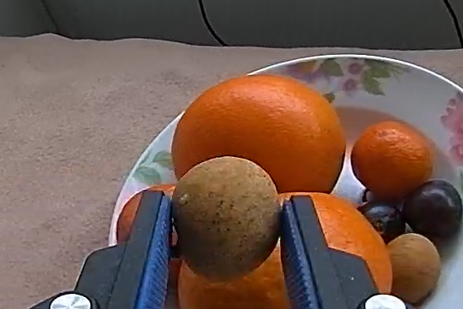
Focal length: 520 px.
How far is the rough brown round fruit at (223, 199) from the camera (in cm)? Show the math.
Actual size ≈ 2.8 cm
Edges: (216, 157), (238, 275)
Size in pixels = √((238 - 216)² + (275 - 157)²) = 120 px
Depth = focal length · actual size / size in pixels = 520 · 2.8 / 120 = 12.1 cm
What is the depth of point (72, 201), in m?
0.291
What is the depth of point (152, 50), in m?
0.388
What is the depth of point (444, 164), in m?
0.216
